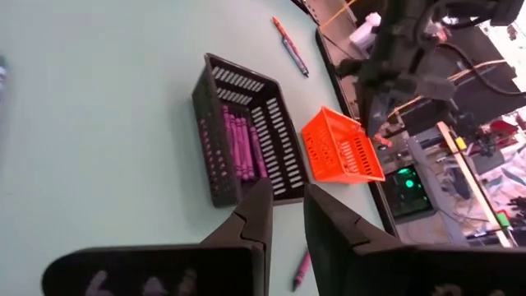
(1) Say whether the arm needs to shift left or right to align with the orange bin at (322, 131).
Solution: right
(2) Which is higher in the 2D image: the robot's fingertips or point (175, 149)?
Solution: point (175, 149)
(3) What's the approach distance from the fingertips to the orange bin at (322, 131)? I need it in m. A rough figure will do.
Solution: around 0.28 m
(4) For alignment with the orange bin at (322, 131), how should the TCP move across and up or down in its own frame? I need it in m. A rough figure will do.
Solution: 0.07 m to the right, 0.06 m down
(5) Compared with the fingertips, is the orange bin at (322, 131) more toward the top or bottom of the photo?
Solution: top
